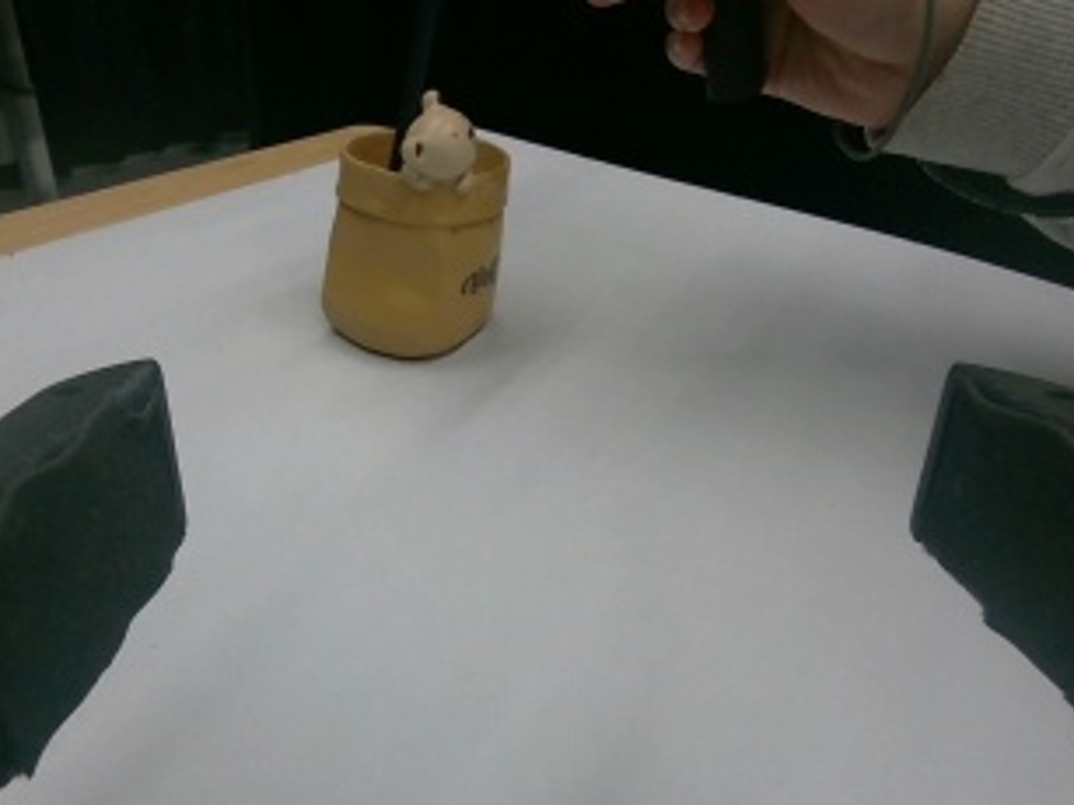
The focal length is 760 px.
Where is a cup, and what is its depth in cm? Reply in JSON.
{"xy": [421, 246], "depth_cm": 30.2}
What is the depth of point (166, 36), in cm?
225.9
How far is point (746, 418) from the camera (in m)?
0.321
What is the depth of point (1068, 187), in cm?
29.1
